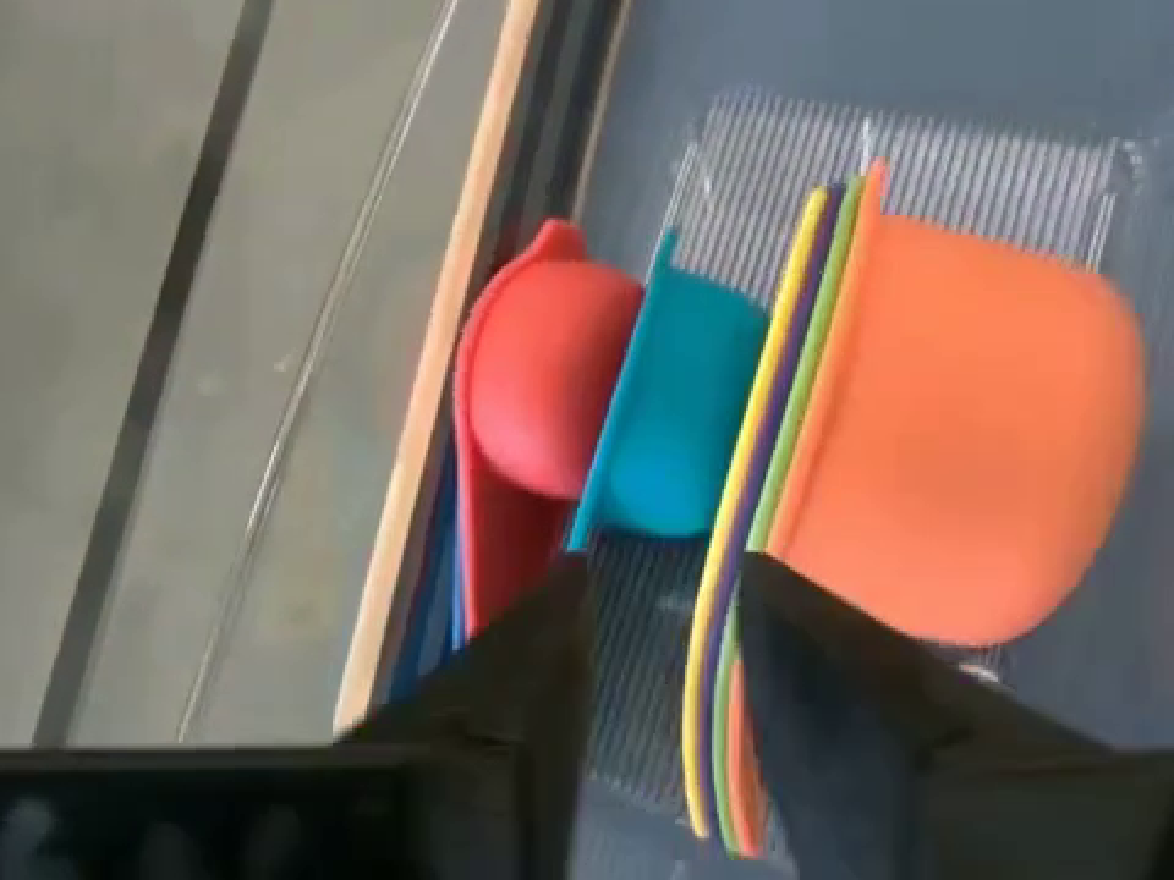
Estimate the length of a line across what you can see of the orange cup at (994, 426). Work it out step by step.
Real size ≈ 5.8 cm
Endpoints: (818, 378), (1131, 464)
Size in the image = √((1131 - 818)² + (464 - 378)²) = 325 px
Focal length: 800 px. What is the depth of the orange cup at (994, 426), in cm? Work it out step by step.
Distance = focal length × real size / size in the image = 800 × 5.8 / 325 = 14.3 cm
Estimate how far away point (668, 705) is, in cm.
20.6
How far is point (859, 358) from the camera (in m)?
0.142
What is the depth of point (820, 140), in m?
0.222
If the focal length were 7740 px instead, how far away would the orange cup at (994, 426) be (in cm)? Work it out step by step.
Distance = focal length × real size / size in the image = 7740 × 5.8 / 325 = 138.1 cm
